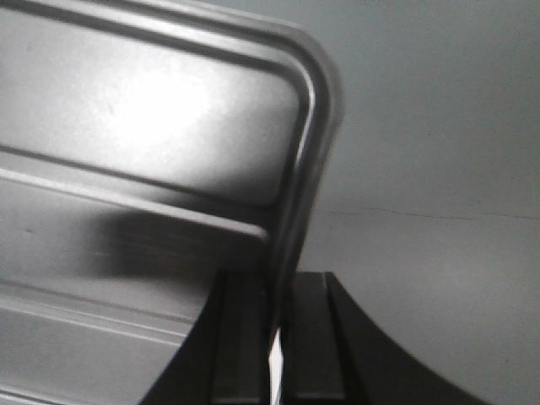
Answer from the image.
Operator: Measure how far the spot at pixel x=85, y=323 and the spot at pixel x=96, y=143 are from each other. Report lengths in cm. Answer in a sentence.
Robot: As the crow flies, the spot at pixel x=85, y=323 to the spot at pixel x=96, y=143 is 6.3 centimeters.
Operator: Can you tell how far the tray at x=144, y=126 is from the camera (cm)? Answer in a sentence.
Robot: The camera sees the tray at x=144, y=126 at a depth of 11.5 centimeters.
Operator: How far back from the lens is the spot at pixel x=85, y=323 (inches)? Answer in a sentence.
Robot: The spot at pixel x=85, y=323 is at a depth of 5.5 inches.
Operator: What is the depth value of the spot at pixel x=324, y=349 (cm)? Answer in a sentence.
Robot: From where the picture was taken, the spot at pixel x=324, y=349 is about 8.5 centimeters away.
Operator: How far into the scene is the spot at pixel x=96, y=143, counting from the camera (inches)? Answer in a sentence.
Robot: The spot at pixel x=96, y=143 is at a depth of 4.6 inches.
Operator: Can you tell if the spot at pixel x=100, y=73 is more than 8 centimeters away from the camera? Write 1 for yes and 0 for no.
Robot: 1
